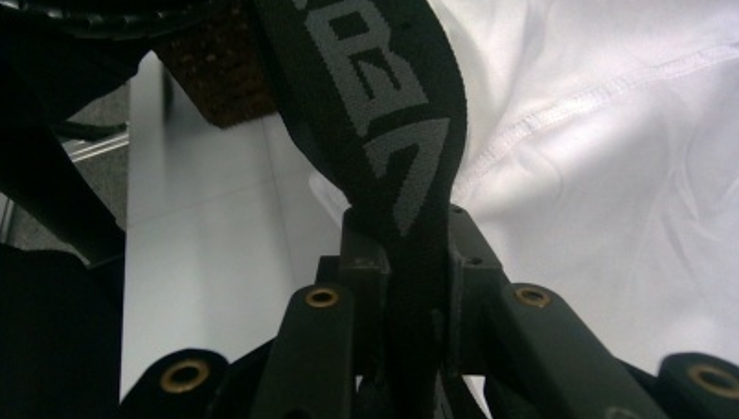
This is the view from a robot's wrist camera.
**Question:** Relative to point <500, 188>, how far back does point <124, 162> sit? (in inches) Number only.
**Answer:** 37.8

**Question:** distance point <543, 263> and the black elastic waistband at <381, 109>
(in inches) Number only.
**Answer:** 6.8

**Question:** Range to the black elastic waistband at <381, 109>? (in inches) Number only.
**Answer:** 3.2

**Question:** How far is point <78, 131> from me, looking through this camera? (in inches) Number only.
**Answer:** 47.0

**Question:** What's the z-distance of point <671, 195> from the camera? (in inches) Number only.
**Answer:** 8.9

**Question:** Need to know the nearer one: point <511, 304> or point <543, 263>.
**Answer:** point <511, 304>

